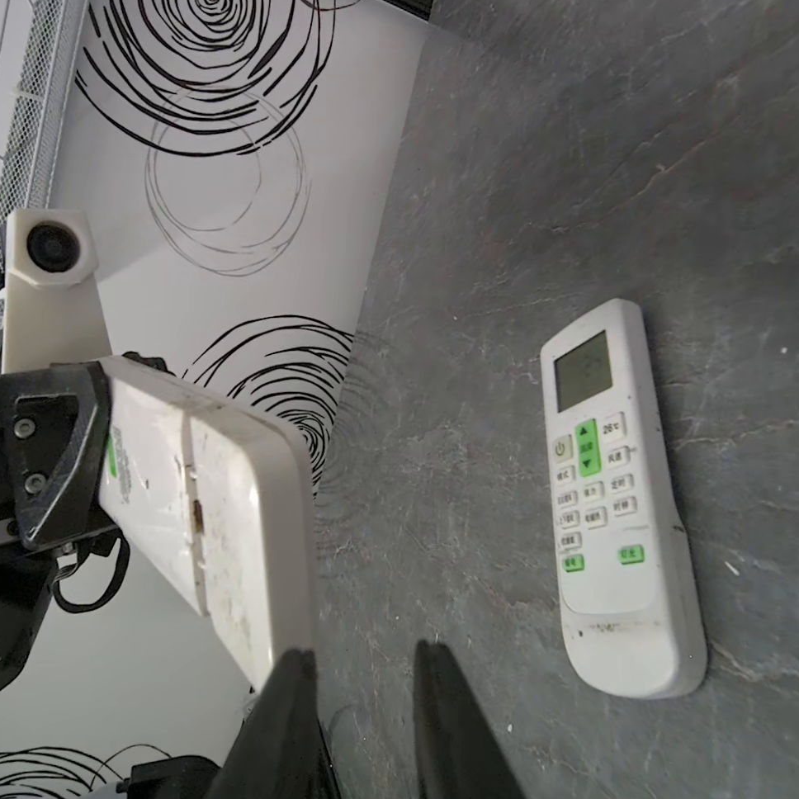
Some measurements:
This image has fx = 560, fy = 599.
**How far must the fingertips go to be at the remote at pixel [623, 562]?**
My estimate: 6.1 inches.

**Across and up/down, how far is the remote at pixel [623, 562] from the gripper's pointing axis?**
You'd move 4.0 inches to the right and 2.8 inches down.

